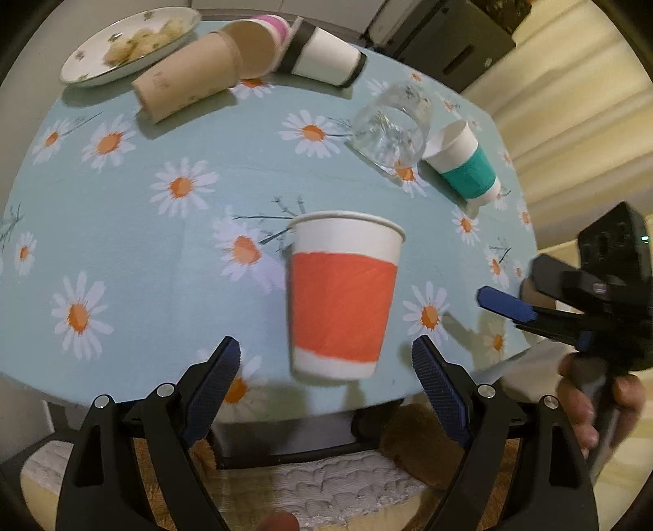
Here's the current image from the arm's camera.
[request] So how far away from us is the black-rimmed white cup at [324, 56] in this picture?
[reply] ~19.0 cm.
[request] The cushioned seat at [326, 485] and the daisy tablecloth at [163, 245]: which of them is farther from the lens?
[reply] The cushioned seat.
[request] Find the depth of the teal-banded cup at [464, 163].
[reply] ~22.3 cm.
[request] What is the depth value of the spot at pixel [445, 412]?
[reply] ~7.6 cm.
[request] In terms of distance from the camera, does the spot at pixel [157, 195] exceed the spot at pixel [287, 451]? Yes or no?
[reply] No.
